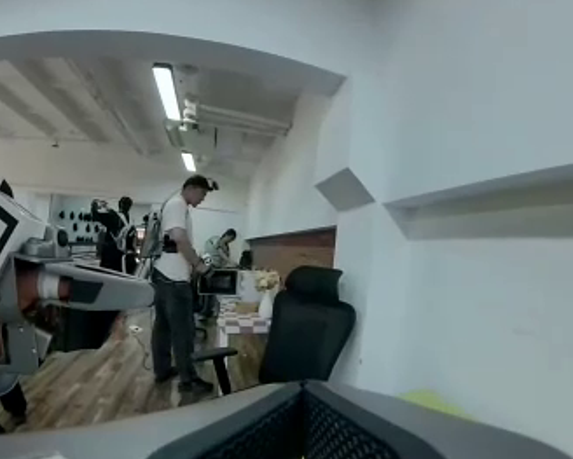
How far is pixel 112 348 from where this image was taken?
2.55 m

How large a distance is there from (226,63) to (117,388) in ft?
8.04

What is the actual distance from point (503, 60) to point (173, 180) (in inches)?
236.58

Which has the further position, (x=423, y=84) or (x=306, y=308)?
(x=306, y=308)

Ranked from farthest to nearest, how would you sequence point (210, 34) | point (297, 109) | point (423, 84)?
1. point (297, 109)
2. point (210, 34)
3. point (423, 84)

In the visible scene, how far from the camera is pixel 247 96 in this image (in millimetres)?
3463

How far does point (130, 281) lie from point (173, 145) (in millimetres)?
4750

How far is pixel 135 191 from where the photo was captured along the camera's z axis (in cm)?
543.2

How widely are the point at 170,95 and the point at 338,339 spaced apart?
10.504ft

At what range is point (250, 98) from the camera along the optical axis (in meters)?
3.51

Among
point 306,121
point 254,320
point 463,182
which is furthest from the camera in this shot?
point 306,121

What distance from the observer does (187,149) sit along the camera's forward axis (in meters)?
4.54

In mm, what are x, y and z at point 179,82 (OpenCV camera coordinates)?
(-1391, -1896, 3122)

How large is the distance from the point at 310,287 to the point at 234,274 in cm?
126.0

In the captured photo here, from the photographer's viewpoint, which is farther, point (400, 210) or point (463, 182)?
point (400, 210)

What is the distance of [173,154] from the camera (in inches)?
224.97

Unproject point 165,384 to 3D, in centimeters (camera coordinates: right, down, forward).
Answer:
(-107.0, 130.7, 194.9)

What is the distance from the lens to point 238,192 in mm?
6006

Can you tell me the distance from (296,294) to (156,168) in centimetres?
540.5

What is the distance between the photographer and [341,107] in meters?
1.29

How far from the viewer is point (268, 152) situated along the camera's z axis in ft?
15.62

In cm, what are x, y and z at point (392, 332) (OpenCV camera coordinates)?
(49.6, 48.3, 112.0)

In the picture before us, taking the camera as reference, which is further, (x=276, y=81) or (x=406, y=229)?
(x=276, y=81)
